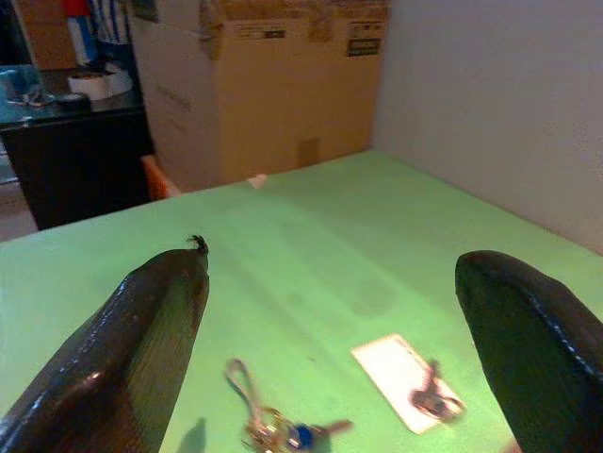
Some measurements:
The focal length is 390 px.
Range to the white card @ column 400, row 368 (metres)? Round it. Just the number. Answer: 0.32
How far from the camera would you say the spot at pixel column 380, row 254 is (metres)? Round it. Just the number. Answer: 0.46
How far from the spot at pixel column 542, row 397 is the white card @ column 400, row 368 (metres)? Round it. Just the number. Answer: 0.27
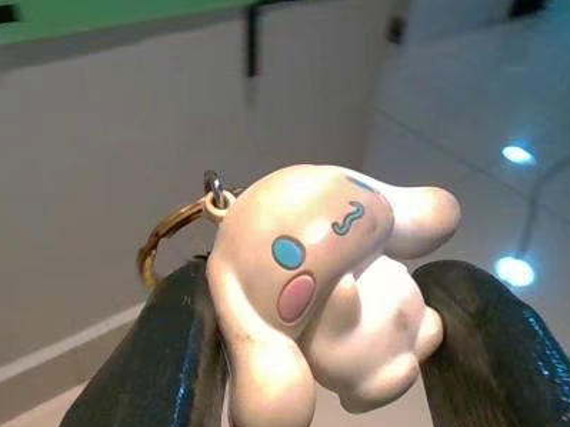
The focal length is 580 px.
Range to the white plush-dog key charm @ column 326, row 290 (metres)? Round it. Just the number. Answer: 0.08
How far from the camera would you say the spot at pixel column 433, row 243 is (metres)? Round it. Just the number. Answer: 0.10
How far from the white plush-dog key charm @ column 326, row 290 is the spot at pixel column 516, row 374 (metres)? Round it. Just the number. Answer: 0.03
